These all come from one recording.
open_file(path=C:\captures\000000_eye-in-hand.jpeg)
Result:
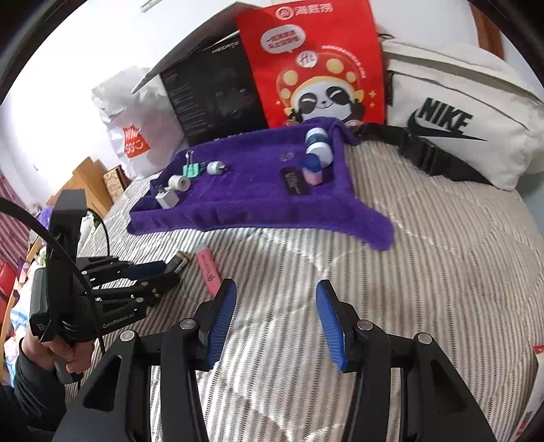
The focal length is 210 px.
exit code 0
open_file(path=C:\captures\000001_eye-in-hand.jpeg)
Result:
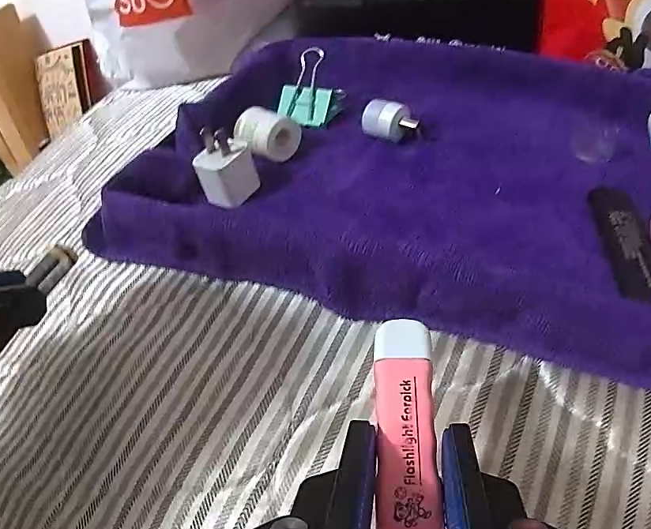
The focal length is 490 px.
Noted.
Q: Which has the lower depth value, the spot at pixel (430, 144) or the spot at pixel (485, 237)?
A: spot at pixel (485, 237)
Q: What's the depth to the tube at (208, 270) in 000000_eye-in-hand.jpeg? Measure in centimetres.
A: 20.6
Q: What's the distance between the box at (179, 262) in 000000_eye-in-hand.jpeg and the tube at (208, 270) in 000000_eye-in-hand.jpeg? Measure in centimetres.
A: 4.8
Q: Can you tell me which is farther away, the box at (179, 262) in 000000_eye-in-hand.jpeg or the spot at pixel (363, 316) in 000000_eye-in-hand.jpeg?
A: box at (179, 262) in 000000_eye-in-hand.jpeg
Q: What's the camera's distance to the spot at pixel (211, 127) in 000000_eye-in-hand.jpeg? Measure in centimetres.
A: 41.2
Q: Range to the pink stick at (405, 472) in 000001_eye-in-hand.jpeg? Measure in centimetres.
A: 10.7
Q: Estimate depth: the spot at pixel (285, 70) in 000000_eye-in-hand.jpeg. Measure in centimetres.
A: 28.4
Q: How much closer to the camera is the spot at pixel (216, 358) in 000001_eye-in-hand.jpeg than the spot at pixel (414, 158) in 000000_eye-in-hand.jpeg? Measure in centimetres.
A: 3.8
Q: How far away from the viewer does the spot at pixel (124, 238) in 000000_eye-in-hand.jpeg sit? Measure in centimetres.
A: 31.8
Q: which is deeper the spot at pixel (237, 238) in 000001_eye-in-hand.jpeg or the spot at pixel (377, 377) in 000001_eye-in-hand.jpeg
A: spot at pixel (237, 238) in 000001_eye-in-hand.jpeg
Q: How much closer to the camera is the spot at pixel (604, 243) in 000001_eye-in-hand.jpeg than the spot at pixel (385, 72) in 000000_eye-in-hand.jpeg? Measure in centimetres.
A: 4.8
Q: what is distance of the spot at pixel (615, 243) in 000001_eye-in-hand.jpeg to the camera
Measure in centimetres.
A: 18.8
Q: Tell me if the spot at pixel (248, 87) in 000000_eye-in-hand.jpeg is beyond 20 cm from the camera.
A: yes
